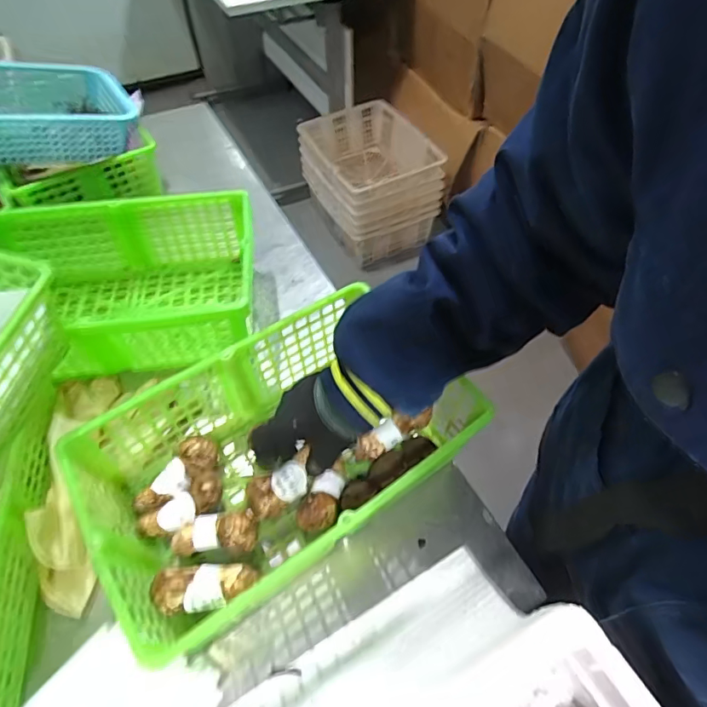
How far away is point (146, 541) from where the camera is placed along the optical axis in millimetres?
456

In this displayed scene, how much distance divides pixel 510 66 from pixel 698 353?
141.5cm

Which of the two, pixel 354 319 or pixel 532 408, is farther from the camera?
pixel 532 408

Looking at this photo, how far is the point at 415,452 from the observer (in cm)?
47.8

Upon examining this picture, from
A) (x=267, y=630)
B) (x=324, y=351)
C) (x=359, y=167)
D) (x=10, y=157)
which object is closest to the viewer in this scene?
(x=267, y=630)

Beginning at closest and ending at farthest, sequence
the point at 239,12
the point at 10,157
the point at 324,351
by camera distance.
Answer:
1. the point at 324,351
2. the point at 10,157
3. the point at 239,12

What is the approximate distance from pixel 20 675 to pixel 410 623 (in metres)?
0.33

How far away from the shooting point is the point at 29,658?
41.4 cm

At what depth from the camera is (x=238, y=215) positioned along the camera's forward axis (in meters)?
0.65

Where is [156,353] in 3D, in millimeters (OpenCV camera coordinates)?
(-229, 0, 557)

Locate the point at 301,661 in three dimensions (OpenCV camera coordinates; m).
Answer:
(-0.045, 0.264, 0.411)

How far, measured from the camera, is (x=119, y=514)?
1.471 ft

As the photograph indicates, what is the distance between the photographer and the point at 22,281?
425 millimetres

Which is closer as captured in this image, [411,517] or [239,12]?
[411,517]

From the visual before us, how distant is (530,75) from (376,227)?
59.8 centimetres

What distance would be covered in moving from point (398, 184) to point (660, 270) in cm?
141.6

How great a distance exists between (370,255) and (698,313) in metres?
1.54

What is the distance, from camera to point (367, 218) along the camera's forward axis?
1.53m

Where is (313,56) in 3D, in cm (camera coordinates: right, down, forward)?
(-12.9, -97.0, 156.7)

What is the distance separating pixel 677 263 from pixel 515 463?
122.8 centimetres

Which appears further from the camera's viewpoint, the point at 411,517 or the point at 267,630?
the point at 411,517

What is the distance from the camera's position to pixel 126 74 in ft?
7.04

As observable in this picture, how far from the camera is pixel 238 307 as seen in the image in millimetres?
501
